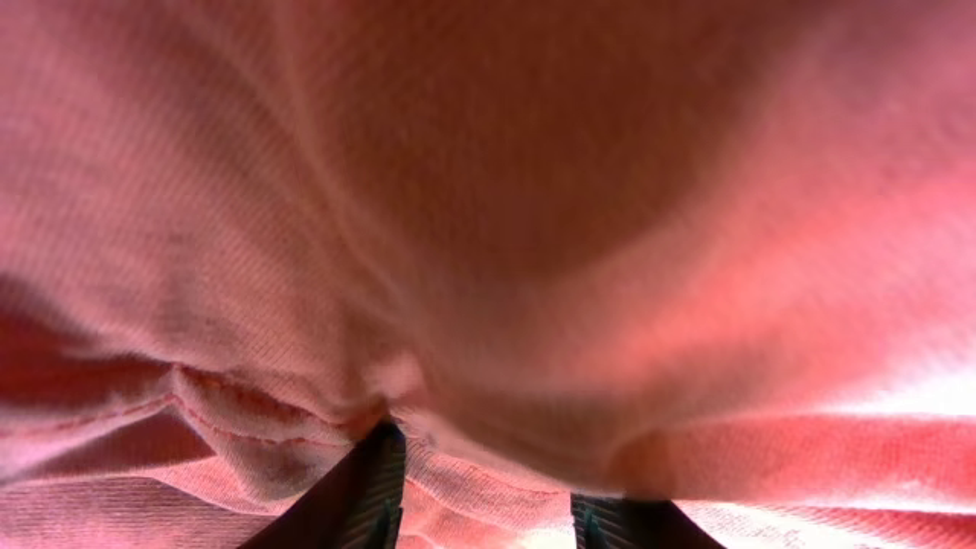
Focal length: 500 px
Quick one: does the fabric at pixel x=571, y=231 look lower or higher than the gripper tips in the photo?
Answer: In the photo, the fabric at pixel x=571, y=231 appears higher than the gripper tips.
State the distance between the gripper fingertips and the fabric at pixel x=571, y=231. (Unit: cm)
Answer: Distance is 5.1 centimeters.
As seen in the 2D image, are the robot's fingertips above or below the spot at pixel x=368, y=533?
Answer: The robot's fingertips appear above the spot at pixel x=368, y=533 in the 2D image.
